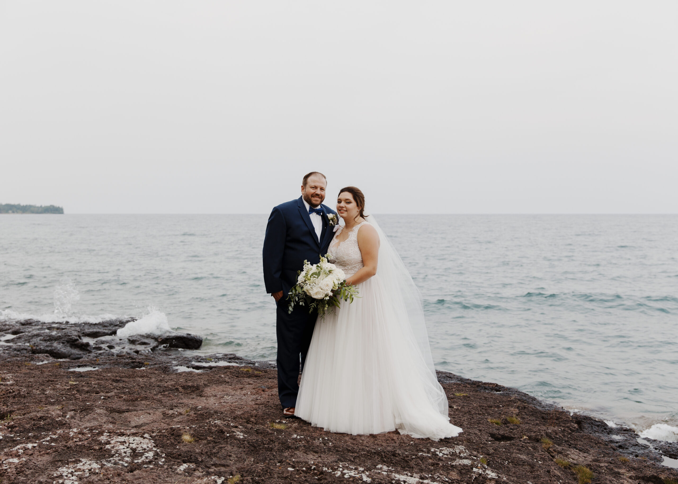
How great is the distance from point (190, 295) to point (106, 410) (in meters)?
15.3

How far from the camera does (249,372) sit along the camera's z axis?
756 cm

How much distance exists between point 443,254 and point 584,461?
116 feet

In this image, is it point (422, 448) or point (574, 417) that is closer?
point (422, 448)

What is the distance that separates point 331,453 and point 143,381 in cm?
368

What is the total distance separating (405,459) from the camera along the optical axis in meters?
3.98

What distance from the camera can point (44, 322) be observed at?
42.1 feet

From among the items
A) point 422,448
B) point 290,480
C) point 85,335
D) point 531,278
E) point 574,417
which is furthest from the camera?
point 531,278

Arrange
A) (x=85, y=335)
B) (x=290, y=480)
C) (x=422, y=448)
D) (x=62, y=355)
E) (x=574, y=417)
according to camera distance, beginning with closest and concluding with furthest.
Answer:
(x=290, y=480) < (x=422, y=448) < (x=574, y=417) < (x=62, y=355) < (x=85, y=335)

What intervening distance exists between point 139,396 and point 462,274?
23358 mm

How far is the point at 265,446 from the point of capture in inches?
160

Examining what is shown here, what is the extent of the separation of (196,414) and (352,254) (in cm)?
246

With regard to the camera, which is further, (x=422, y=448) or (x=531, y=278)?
(x=531, y=278)

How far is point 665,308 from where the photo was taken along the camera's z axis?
56.1ft

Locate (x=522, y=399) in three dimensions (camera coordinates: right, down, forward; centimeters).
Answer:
(307, 264, 734)

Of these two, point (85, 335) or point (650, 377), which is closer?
point (650, 377)

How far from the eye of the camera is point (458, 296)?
770 inches

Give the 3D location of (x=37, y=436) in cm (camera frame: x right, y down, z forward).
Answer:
(-271, 175, 395)

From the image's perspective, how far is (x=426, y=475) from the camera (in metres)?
3.71

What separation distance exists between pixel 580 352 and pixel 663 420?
4149 mm

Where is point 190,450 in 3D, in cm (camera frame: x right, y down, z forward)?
(-132, 184, 388)

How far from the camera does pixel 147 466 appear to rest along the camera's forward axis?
11.6 feet

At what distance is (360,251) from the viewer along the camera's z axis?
15.9ft
